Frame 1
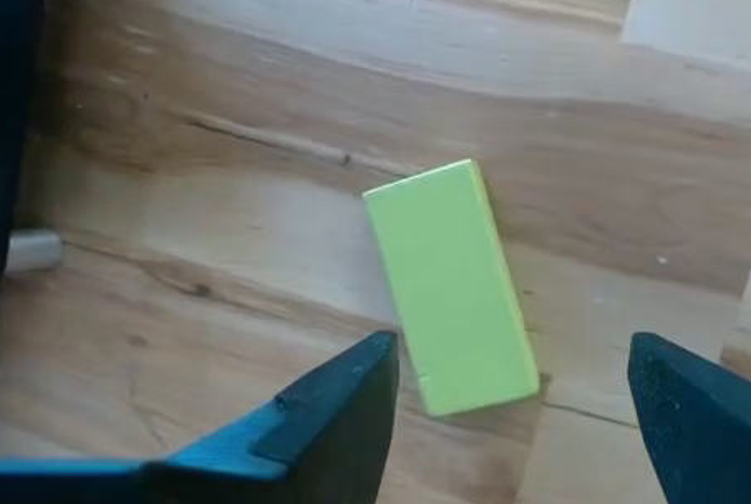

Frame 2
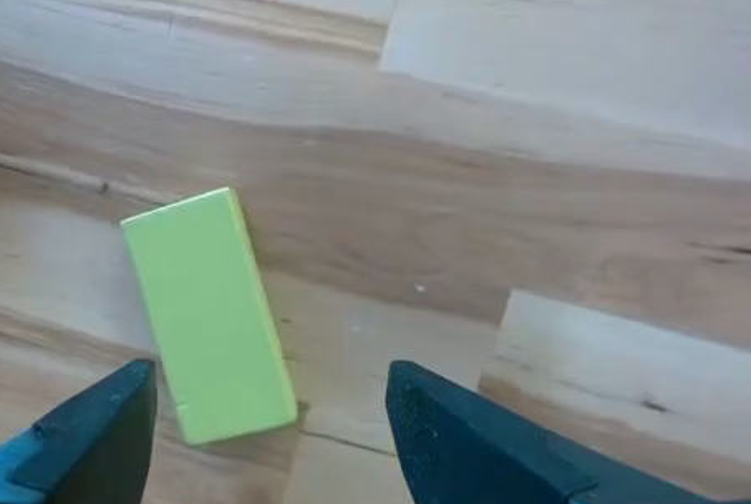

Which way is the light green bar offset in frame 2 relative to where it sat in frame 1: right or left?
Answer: Left.
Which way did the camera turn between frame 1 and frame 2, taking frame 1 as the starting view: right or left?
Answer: Right.
